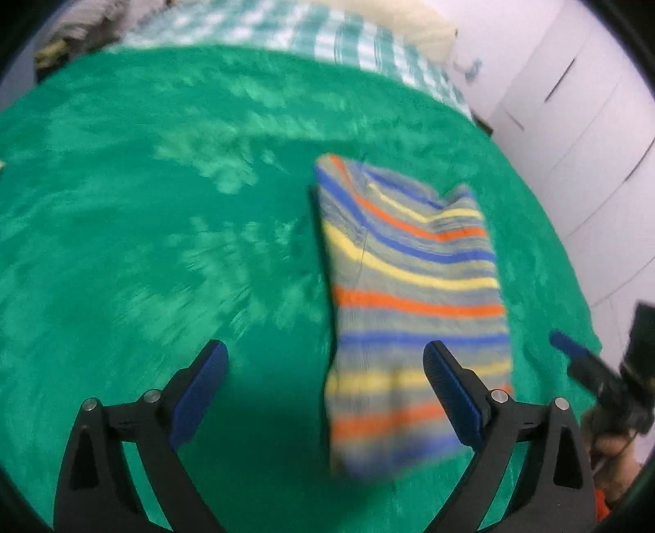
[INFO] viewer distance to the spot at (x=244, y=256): 160 millimetres
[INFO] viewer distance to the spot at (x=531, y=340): 222 millimetres
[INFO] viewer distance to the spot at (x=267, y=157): 218 millimetres
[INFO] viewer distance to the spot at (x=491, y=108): 1291 millimetres
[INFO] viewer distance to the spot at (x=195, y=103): 241 millimetres
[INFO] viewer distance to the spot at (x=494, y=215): 326 millimetres
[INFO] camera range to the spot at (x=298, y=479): 102 millimetres
